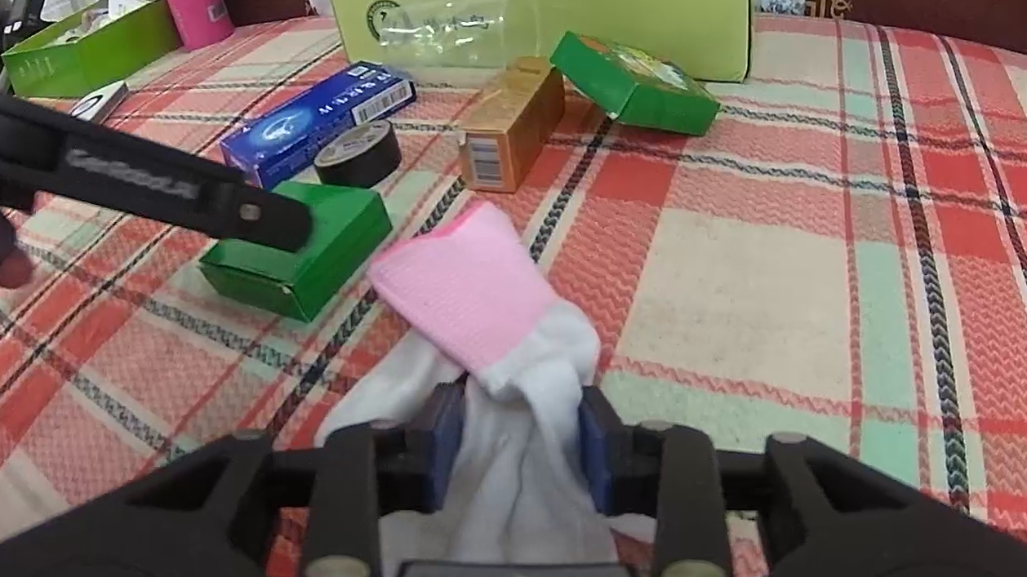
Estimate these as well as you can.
Query: Is the brown box at pixel 505,129 narrower than 70 millimetres or not?
Result: Yep
Query: Measured from the black tape roll, is the green tray at pixel 43,67 up or down in the camera frame?
Result: up
Query: Identify the direction, left or right, in which the green tray at pixel 43,67 must move to be horizontally centred in the picture.
Result: right
Query: With the brown box at pixel 505,129 as the goal, is the required motion of the green tray at pixel 43,67 to the left or to the right in the image?
Result: right
